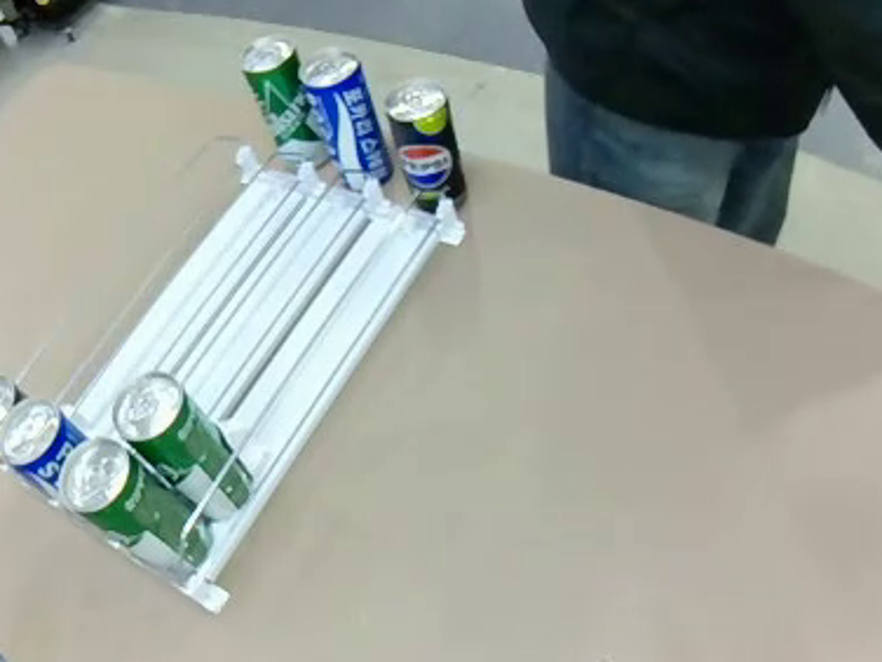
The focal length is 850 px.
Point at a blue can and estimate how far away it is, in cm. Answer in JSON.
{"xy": [34, 444], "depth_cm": 53.8}
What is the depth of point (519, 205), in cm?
71.5
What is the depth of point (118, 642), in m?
0.61
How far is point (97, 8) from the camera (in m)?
2.85
